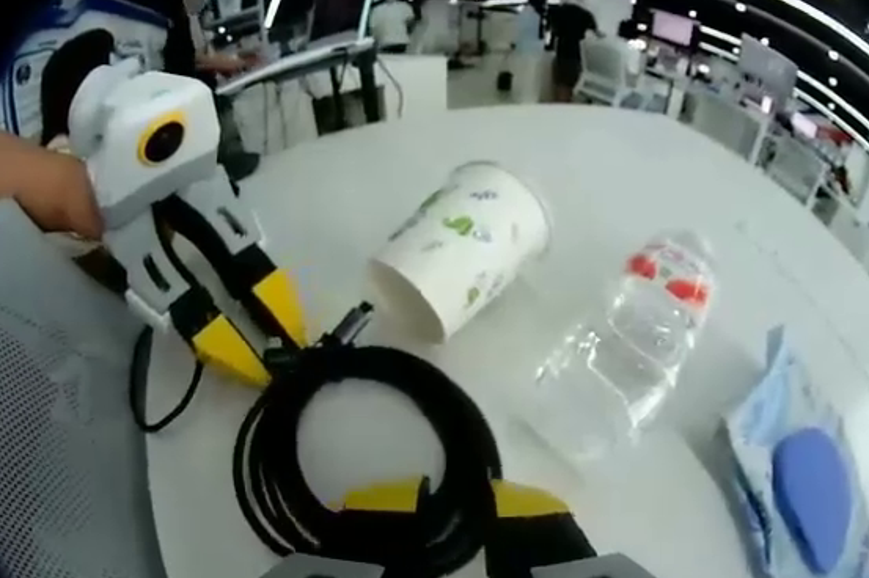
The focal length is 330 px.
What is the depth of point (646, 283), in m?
0.128
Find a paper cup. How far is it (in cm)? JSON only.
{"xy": [475, 231], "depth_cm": 14.3}
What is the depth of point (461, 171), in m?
0.161
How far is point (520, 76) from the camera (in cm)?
302.4
